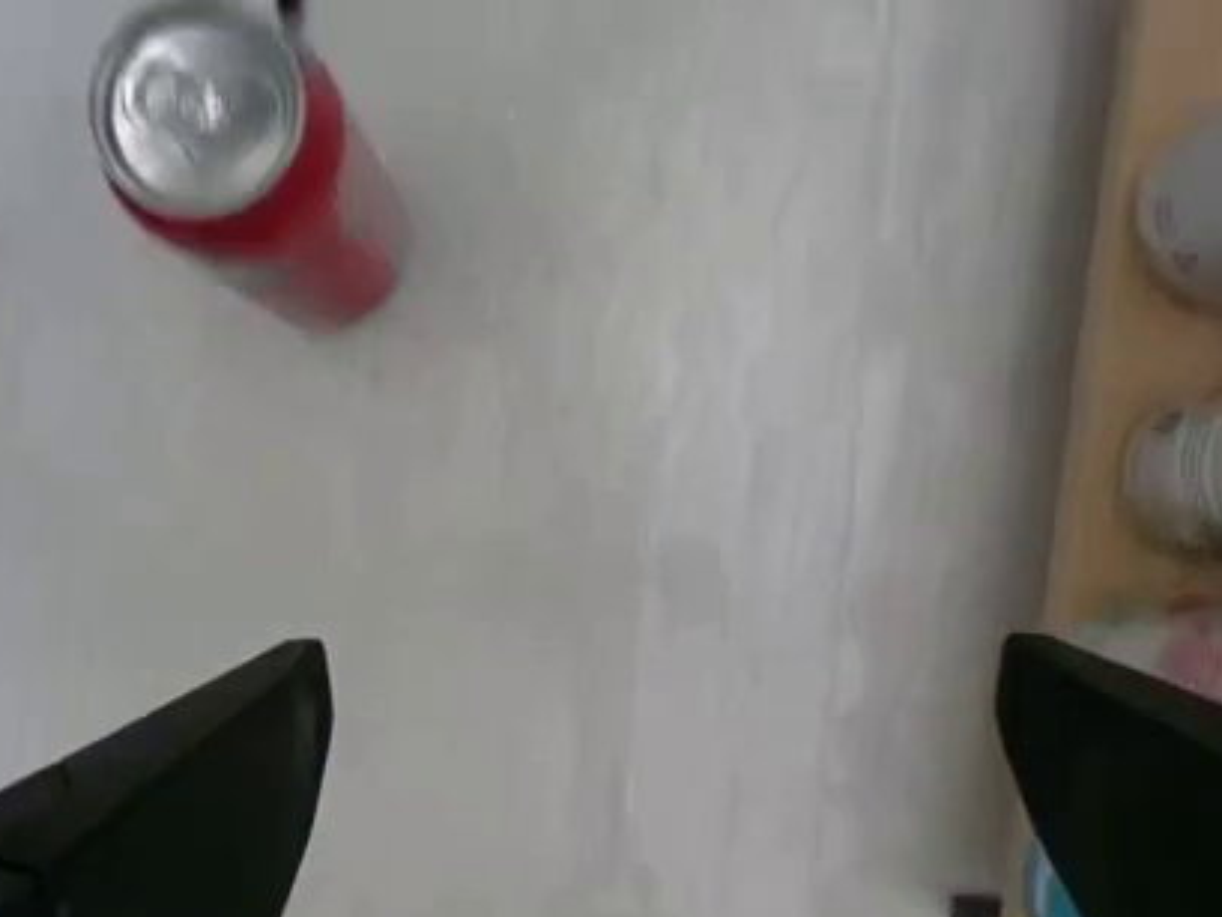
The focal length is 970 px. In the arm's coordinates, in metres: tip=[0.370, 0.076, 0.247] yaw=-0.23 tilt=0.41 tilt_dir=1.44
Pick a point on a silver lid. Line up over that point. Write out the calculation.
Silver lid: at (201, 76)
Spot straight below the gripper: (634, 620)
Error right in the picture: about -0.106 m
Error up in the picture: about 0.136 m
Picture right, in the arm's axes = (cos(yaw), sin(yaw)) = (cos(-0.23), sin(-0.23)) = (0.974, -0.228)
Picture up, in the arm's axes = (-sin(yaw), cos(yaw)) = (0.228, 0.974)
Move = error right * picture right + error up * picture up = -0.106 * (0.974, -0.228) + 0.136 * (0.228, 0.974) = (-0.072, 0.157) m
New position = tip + move = (0.370, 0.076) + (-0.072, 0.157) = (0.298, 0.233) m
Distance to move = sqrt((-0.072)^2 + 0.157^2) = 0.173 m
Lined up to begin with (within 0.02 m)? 0.173 >= 0.02, so no
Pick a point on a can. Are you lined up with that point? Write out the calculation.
Can: at (249, 177)
Spot straight below the gripper: (634, 620)
Error right in the picture: about -0.095 m
Error up in the picture: about 0.112 m
Picture right, in the arm's axes = (cos(yaw), sin(yaw)) = (cos(-0.23), sin(-0.23)) = (0.974, -0.228)
Picture up, in the arm's axes = (-sin(yaw), cos(yaw)) = (0.228, 0.974)
Move = error right * picture right + error up * picture up = -0.095 * (0.974, -0.228) + 0.112 * (0.228, 0.974) = (-0.067, 0.131) m
New position = tip + move = (0.370, 0.076) + (-0.067, 0.131) = (0.303, 0.207) m
Distance to move = sqrt((-0.067)^2 + 0.131^2) = 0.147 m
Lined up (within 0.02 m)? 0.147 >= 0.02, so no
